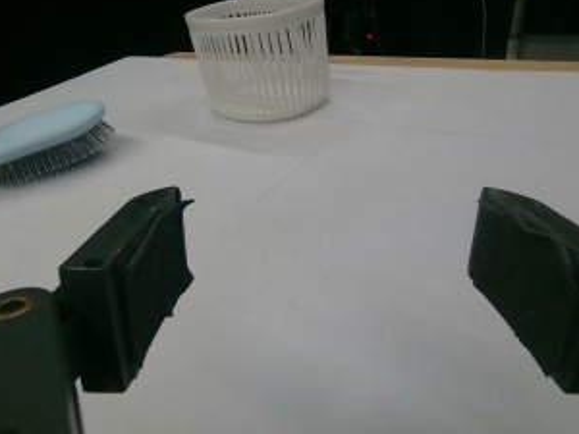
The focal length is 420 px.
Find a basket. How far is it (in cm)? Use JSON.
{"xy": [259, 58], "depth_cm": 34.9}
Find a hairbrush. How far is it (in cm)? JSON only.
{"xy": [41, 130], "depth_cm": 35.0}
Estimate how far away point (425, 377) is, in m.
0.16
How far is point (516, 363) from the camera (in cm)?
16.1
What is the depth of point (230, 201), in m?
0.28
